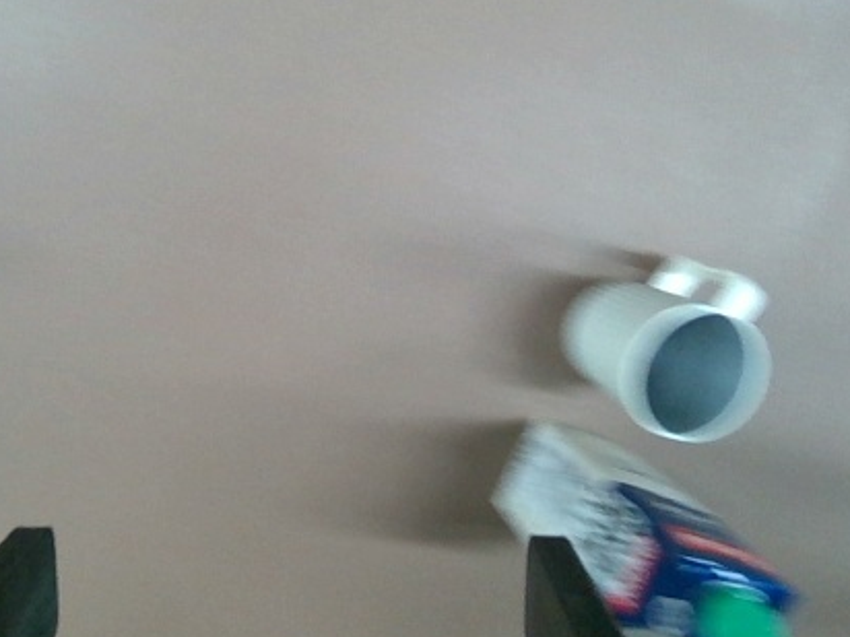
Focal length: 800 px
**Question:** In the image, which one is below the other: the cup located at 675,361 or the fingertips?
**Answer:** the fingertips

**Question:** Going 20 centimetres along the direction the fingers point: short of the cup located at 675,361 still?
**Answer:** yes

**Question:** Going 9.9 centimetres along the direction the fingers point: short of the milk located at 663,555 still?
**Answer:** yes

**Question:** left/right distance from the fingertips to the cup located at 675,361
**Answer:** 23.5 centimetres to the right

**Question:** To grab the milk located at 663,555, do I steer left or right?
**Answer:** right

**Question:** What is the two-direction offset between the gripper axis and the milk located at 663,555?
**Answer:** 16.9 centimetres to the right and 9.6 centimetres down

